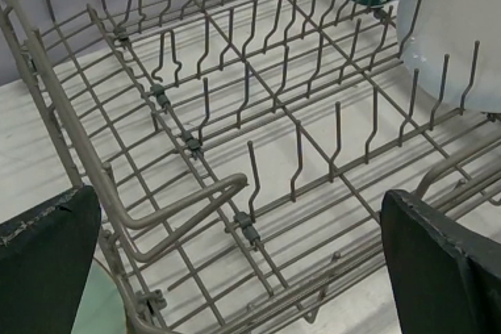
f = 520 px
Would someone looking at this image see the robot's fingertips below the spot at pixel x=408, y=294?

No.

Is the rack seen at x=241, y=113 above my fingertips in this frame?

Yes.

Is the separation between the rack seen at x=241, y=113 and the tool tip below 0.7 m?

Yes.

